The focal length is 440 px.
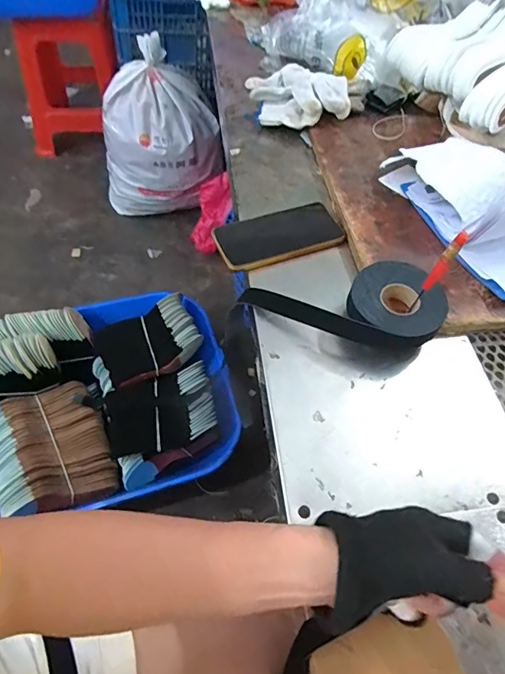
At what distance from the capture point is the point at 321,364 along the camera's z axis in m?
0.462

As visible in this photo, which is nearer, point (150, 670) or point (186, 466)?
point (150, 670)

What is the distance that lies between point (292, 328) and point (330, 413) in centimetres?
10.8

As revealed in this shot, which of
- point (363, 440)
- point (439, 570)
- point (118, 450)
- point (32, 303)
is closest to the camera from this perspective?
point (439, 570)

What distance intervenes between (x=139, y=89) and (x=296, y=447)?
127.4 centimetres

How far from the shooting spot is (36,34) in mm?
1480

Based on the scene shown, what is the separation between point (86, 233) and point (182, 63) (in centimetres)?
66.3

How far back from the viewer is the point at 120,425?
0.971 metres

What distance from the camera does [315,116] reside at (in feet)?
2.212

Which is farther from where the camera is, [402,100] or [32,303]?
[32,303]

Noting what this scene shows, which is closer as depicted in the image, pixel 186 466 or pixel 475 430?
pixel 475 430

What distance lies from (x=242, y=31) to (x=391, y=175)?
0.518m

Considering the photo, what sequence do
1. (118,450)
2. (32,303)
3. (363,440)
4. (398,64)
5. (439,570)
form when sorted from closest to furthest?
(439,570) → (363,440) → (398,64) → (118,450) → (32,303)

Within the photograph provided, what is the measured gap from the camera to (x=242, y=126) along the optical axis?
0.712 meters

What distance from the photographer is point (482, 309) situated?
49.5 cm

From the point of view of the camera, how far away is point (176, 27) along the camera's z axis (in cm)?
136.5

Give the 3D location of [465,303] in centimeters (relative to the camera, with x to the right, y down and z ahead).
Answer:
(24.4, -3.8, 49.9)

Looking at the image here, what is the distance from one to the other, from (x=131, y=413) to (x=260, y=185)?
597 mm

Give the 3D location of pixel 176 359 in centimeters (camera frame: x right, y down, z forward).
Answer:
(-17.9, 5.3, 102.3)

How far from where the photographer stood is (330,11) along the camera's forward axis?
2.530 ft

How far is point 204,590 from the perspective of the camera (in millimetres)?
275

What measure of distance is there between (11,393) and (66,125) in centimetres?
123.2

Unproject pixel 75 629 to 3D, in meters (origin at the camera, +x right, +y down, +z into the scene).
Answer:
(-0.115, 0.190, 0.283)
